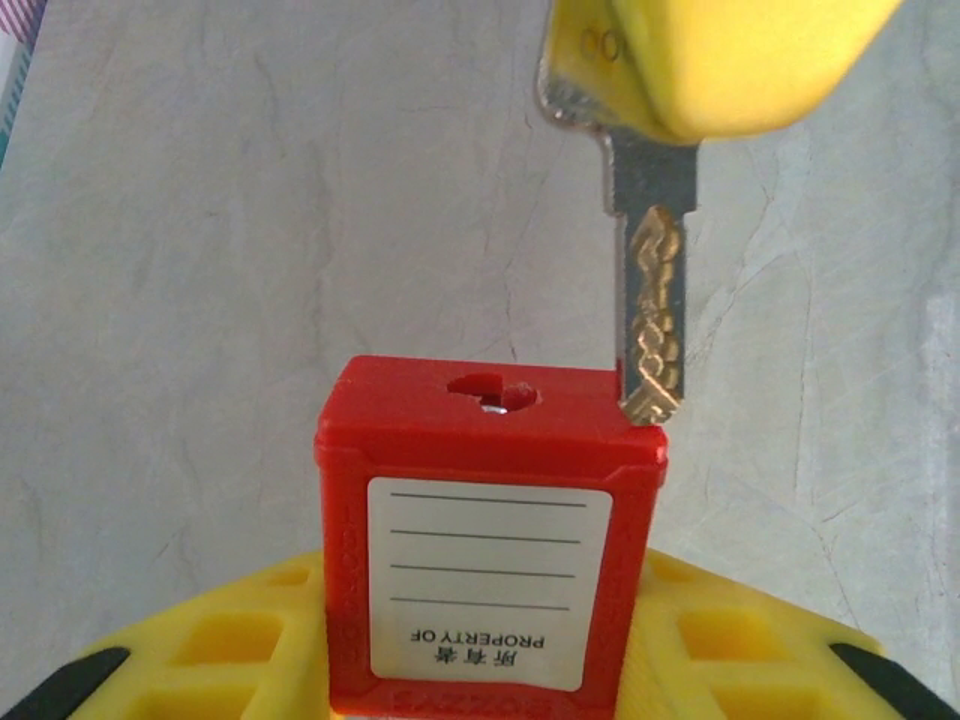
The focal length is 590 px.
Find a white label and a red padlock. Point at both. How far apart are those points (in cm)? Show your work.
White label: pixel (485, 570), depth ≈ 6.6 cm
Red padlock: pixel (491, 488), depth ≈ 6.3 cm
Offset in the image plane ≈ 1.0 cm
Depth offset = 6.6 - 6.3 = 0.3 cm
Straight-line distance = sqrt(offset in the image plane^2 + depth offset^2) = sqrt(1.0^2 + 0.3^2) = 1.0 cm
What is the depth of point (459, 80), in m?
0.369
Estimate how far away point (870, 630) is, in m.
0.249
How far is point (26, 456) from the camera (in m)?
0.423
